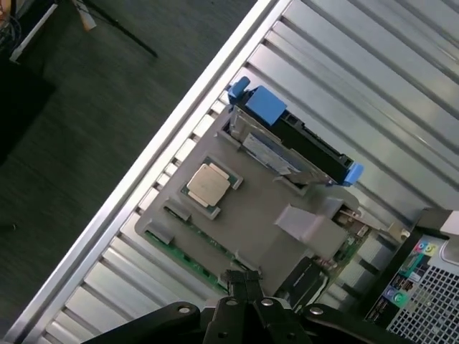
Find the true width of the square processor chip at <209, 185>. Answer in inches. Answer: roughly 1.7 inches
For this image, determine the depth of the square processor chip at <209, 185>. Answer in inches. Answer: roughly 13.7 inches
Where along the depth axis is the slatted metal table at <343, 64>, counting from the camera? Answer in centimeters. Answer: roughly 38.0 centimeters
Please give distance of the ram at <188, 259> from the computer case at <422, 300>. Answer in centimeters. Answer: roughly 26.5 centimeters
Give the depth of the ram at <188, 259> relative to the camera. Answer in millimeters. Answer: roughly 348 millimeters
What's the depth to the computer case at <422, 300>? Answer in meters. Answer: roughly 0.300 meters
